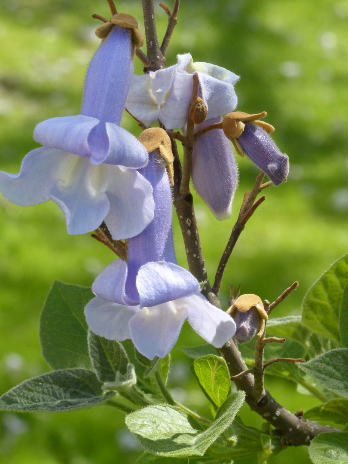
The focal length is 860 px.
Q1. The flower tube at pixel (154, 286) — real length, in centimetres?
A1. roughly 6.0 cm

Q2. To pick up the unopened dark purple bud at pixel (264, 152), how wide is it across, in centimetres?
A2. roughly 0.8 cm

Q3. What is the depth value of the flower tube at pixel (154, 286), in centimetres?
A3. roughly 21.2 cm

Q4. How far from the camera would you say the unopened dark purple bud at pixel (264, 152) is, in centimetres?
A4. roughly 23.7 cm

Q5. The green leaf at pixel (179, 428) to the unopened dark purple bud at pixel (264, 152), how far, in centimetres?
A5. roughly 8.1 cm

